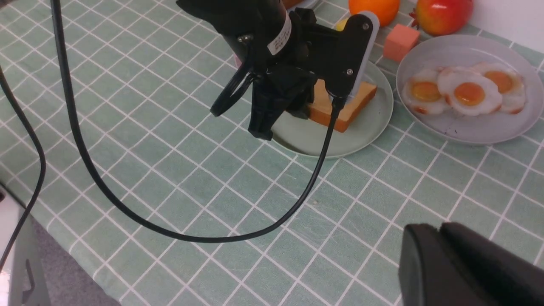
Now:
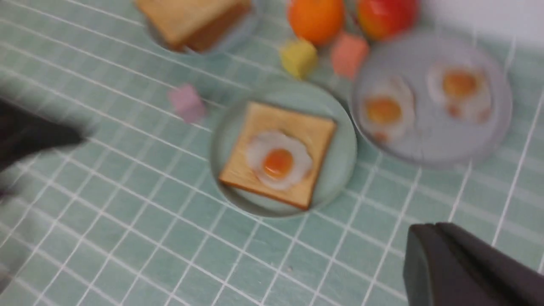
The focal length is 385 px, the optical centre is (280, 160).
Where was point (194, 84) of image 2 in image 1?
hidden
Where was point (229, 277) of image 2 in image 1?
[259, 201]
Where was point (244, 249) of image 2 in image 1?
[275, 180]
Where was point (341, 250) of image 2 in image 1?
[364, 194]
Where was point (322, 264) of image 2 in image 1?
[346, 203]
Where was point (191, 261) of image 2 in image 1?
[226, 183]
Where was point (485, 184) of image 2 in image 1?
[504, 161]
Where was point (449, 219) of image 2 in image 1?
[468, 184]
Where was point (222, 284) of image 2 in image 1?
[252, 206]
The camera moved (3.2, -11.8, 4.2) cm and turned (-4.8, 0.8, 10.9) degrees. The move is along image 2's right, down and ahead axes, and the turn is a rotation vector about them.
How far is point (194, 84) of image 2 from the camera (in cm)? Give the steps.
In image 1: hidden, so can't triangulate
Depth by eye ~ 56.0 cm
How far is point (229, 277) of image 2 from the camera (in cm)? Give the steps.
In image 1: (259, 201)
Lens distortion: small
Without the rotation = (259, 201) rotated by (4.8, -0.8, -10.9) degrees = (259, 173)
Disparity in y = 173 - 277 = -104 px
Pixels from centre = 173 - 160 = 13 px
Depth = (focal length * move down - pixels from centre * move ahead) / disparity = (385 * (-11.8) - 13 * 4.2) / (-104) = (-4543 - 54.6) / (-104) = -4597.6 / (-104) = 44.2 cm
